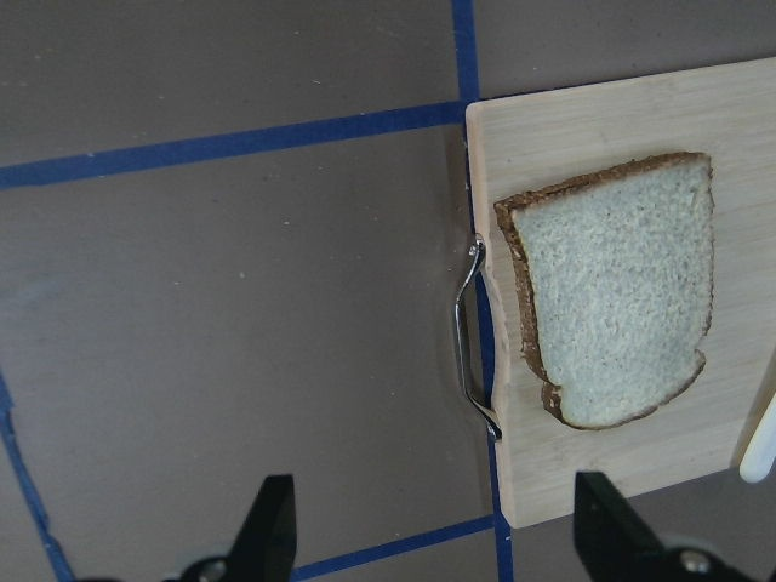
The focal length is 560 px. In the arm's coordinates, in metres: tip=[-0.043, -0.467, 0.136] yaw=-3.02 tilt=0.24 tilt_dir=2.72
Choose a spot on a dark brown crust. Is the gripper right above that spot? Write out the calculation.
Dark brown crust: at (577, 184)
Spot straight below the gripper: (360, 346)
Gap right in the image ~ 0.102 m
Gap up in the image ~ 0.078 m
Image right, in the arm's axes = (cos(yaw), sin(yaw)) = (cos(-3.02), sin(-3.02)) = (-0.993, -0.121)
Image up, in the arm's axes = (-sin(yaw), cos(yaw)) = (0.121, -0.993)
Move = gap right * image right + gap up * image up = 0.102 * (-0.993, -0.121) + 0.078 * (0.121, -0.993) = (-0.092, -0.090) m
New position = tip + move = (-0.043, -0.467) + (-0.092, -0.090) = (-0.135, -0.557) m
Length of the move = sqrt((-0.092)**2 + (-0.090)**2) = 0.129 m
Lined up (within 0.02 m)? 0.129 >= 0.02, so no
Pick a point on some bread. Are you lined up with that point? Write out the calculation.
Bread: at (610, 245)
Spot straight below the gripper: (360, 346)
Gap right in the image ~ 0.122 m
Gap up in the image ~ 0.049 m
Image right, in the arm's axes = (cos(yaw), sin(yaw)) = (cos(-3.02), sin(-3.02)) = (-0.993, -0.121)
Image up, in the arm's axes = (-sin(yaw), cos(yaw)) = (0.121, -0.993)
Move = gap right * image right + gap up * image up = 0.122 * (-0.993, -0.121) + 0.049 * (0.121, -0.993) = (-0.115, -0.063) m
New position = tip + move = (-0.043, -0.467) + (-0.115, -0.063) = (-0.158, -0.530) m
Length of the move = sqrt((-0.115)**2 + (-0.063)**2) = 0.131 m
Lined up (within 0.02 m)? 0.131 >= 0.02, so no
